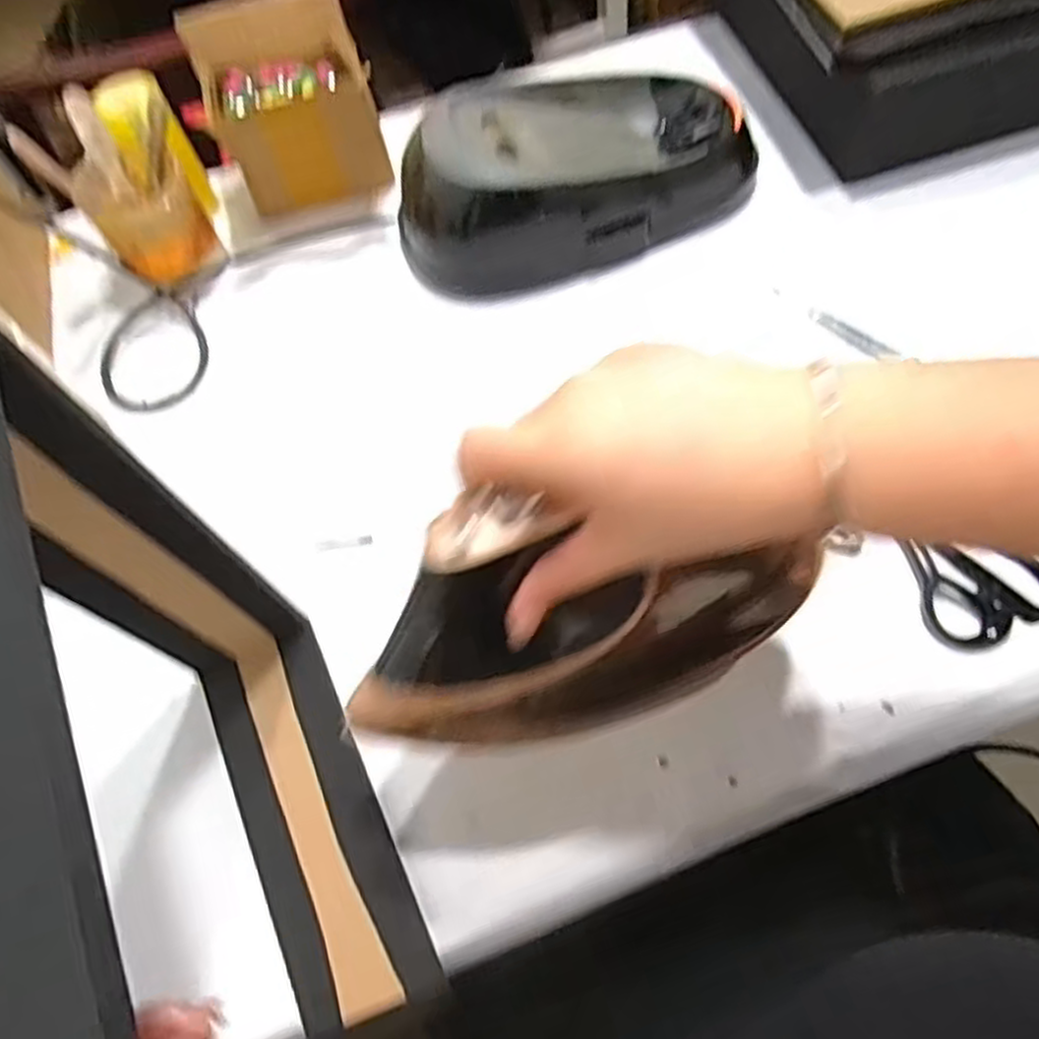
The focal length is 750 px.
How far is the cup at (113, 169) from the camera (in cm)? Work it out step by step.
Endpoints: (64, 88), (192, 278)
Actual size ~ 18.5 cm
Size in pixels = sqrt((192 - 64)**2 + (278 - 88)**2) = 229 px
Depth = focal length * actual size / size in pixels = 750 * 18.5 / 229 = 60.6 cm
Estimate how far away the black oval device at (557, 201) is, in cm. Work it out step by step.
Endpoints: (400, 190), (755, 183)
Actual size ~ 29.1 cm
Size in pixels = sqrt((755 - 400)**2 + (190 - 183)**2) = 355 px
Depth = focal length * actual size / size in pixels = 750 * 29.1 / 355 = 61.5 cm
